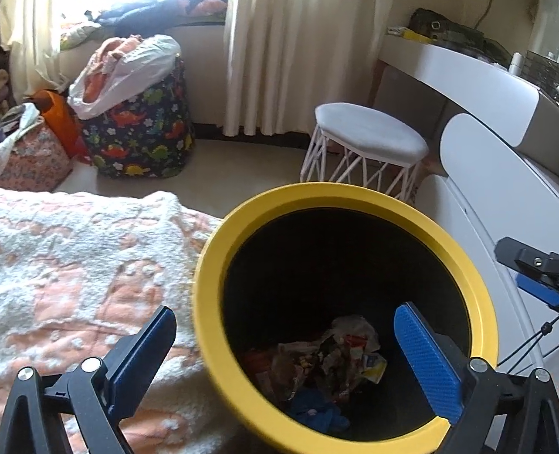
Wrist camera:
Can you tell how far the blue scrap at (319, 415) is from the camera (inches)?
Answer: 10.0 inches
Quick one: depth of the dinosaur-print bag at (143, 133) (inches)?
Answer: 35.7 inches
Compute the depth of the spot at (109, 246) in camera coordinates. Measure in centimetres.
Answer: 21.3 centimetres
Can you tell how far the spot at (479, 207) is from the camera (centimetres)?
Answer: 45.9 centimetres
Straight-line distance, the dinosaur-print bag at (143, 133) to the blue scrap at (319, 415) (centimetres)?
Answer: 104.8 centimetres
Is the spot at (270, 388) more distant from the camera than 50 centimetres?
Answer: no
